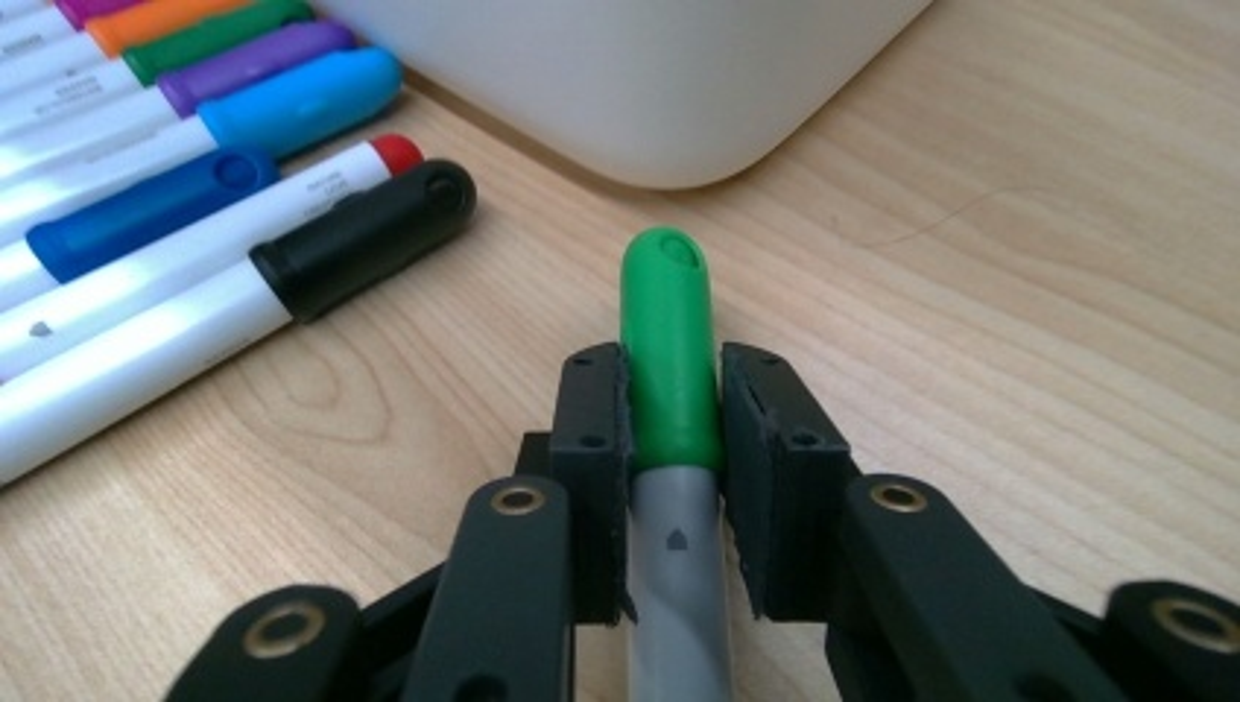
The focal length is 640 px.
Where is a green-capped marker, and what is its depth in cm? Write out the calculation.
Position in the image: (668, 343)
Opposite edges: (627, 352), (715, 347)
Size in pixels = sqrt((715 - 627)**2 + (352 - 347)**2) = 88 px
Real size ~ 1.4 cm
Depth = focal length * real size / size in pixels = 640 * 1.4 / 88 = 10.2 cm
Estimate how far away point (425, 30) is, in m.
0.14
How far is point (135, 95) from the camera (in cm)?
15.0
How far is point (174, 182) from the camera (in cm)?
13.4
